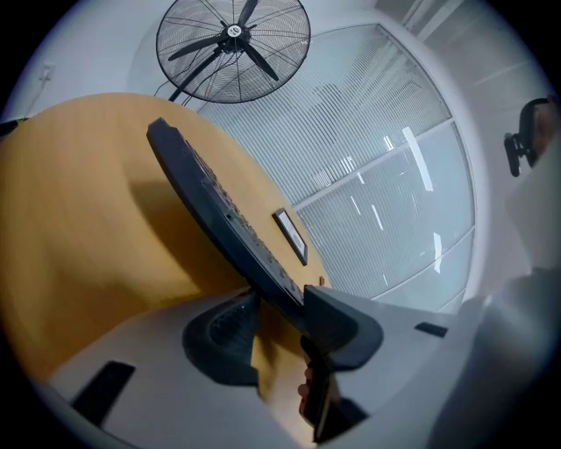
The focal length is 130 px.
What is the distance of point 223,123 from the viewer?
74.9 centimetres

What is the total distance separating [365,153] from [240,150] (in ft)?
2.387

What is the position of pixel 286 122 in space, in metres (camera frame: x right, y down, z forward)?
(0.028, -0.632, 0.702)

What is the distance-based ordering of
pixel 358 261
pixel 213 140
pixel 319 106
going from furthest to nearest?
pixel 358 261
pixel 319 106
pixel 213 140

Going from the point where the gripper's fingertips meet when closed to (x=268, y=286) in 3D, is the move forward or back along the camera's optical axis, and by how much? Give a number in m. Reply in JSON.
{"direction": "back", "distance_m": 0.024}

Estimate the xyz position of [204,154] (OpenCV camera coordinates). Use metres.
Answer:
(-0.155, -0.140, 0.227)

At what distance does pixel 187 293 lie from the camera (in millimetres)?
100

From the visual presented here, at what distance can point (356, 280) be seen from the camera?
3.045 ft

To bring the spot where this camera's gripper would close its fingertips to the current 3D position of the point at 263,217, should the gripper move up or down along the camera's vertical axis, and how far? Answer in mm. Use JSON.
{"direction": "up", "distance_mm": 70}

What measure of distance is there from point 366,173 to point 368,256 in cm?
58.5

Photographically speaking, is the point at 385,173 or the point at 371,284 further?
the point at 371,284

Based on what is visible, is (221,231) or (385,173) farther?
(385,173)

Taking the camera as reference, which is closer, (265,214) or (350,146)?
(265,214)

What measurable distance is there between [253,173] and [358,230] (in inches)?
29.62

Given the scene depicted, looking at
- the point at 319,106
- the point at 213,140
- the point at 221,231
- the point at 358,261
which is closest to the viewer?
the point at 221,231

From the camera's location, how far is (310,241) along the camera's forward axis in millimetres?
725

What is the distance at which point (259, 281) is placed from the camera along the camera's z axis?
0.084 meters

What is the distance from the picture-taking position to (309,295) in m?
0.084

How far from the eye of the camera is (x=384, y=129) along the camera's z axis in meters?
0.602

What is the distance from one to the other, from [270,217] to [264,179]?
218mm

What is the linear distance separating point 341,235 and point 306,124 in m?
0.750

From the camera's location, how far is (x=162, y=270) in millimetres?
91

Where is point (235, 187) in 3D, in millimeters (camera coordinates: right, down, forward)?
(-103, -83, 281)

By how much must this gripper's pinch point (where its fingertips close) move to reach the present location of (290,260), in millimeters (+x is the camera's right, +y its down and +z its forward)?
(16, 44, 243)

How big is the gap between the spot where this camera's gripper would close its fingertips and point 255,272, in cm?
4.2

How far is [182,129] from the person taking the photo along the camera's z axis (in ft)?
0.629

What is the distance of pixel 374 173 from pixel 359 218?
309 millimetres
